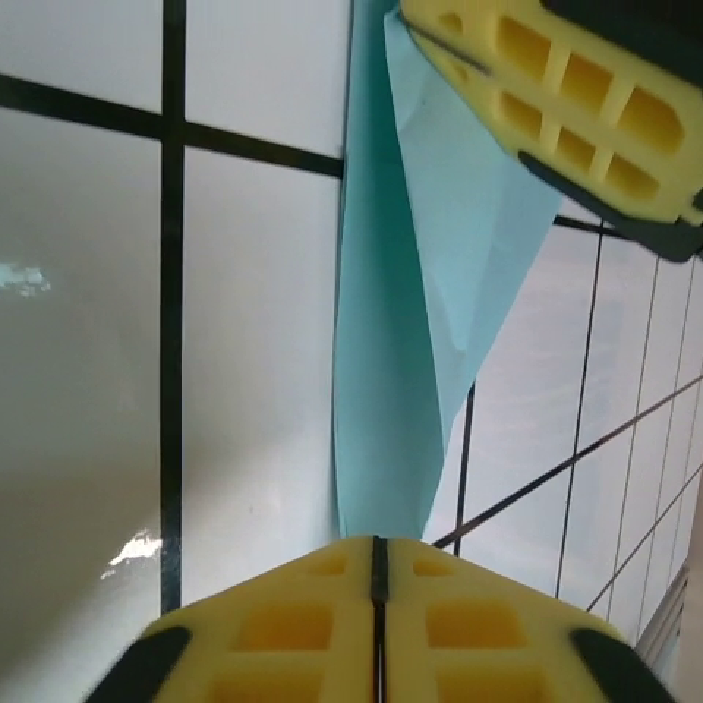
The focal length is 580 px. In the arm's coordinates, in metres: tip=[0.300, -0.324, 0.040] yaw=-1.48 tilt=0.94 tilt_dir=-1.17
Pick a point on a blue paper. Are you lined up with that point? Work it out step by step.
Blue paper: pixel (448, 220)
Spot straight below the gripper: (252, 510)
Error right in the picture ≈ 0.063 m
Error up in the picture ≈ 0.055 m
Picture right, in the arm's axes = (cos(yaw), sin(yaw)) = (cos(-1.48), sin(-1.48)) = (0.091, -0.996)
Picture up, in the arm's axes = (-sin(yaw), cos(yaw)) = (0.996, 0.091)
Move = error right * picture right + error up * picture up = 0.063 * (0.091, -0.996) + 0.055 * (0.996, 0.091) = (0.061, -0.058) m
Goal = tip + move = (0.300, -0.324) + (0.061, -0.058) = (0.361, -0.382) m
Length of the move = sqrt(0.061^2 + (-0.058)^2) = 0.084 m
Lined up (within 0.02 m)? 0.084 >= 0.02, so no
